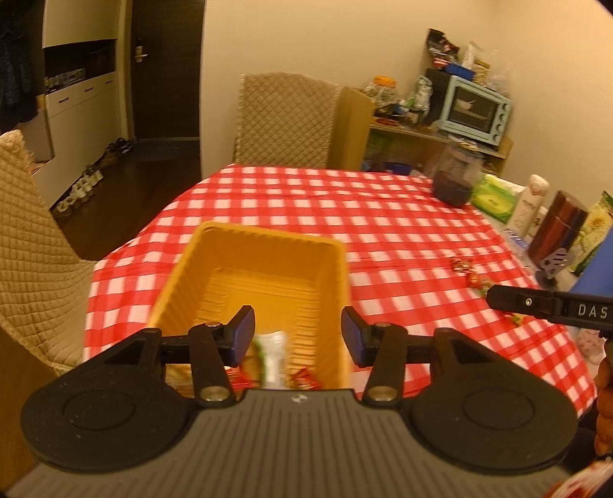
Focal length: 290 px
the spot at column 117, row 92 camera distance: 2.258 m
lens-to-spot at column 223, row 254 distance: 0.418 m
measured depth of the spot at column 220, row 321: 0.355 m
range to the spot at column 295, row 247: 0.409 m
